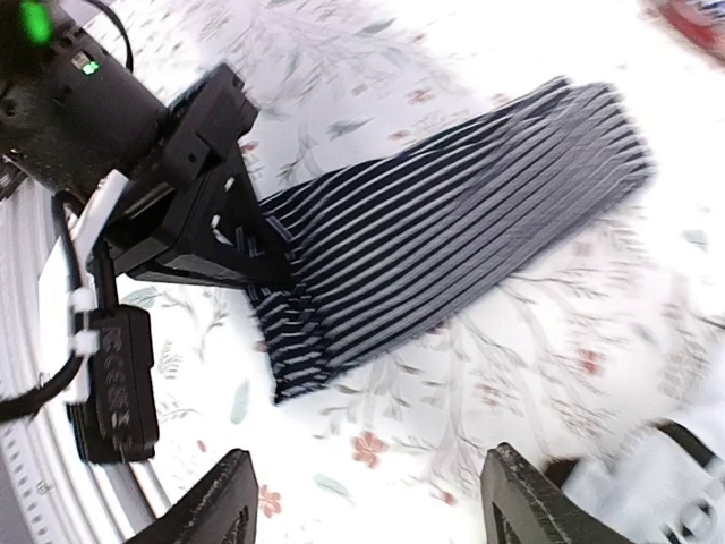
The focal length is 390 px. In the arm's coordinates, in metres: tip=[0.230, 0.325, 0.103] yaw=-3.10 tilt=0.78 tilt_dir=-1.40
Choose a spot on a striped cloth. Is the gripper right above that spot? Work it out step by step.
Striped cloth: pixel (399, 238)
Spot straight below the gripper: (392, 433)
Offset right in the picture ≈ 0.007 m
Offset up in the picture ≈ 0.100 m
Picture right, in the arm's axes = (cos(yaw), sin(yaw)) = (cos(-3.10), sin(-3.10)) = (-0.999, -0.042)
Picture up, in the arm's axes = (-sin(yaw), cos(yaw)) = (0.042, -0.999)
Move = offset right × picture right + offset up × picture up = 0.007 × (-0.999, -0.042) + 0.100 × (0.042, -0.999) = (-0.003, -0.100) m
New position = tip + move = (0.230, 0.325) + (-0.003, -0.100) = (0.227, 0.225) m
Distance to move = √((-0.003)² + (-0.100)²) = 0.100 m
Lined up (within 0.02 m)? 0.100 ≥ 0.02, so no
